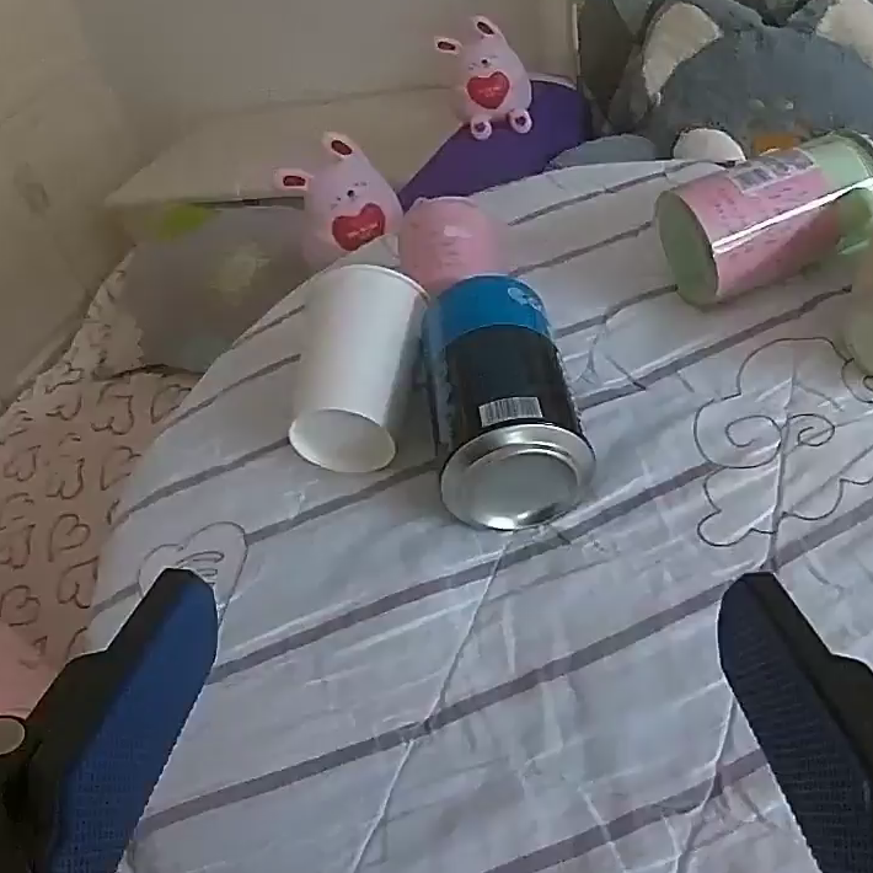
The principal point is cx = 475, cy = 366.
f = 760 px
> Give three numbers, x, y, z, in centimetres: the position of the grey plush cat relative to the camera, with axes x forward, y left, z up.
(87.3, -31.8, 39.9)
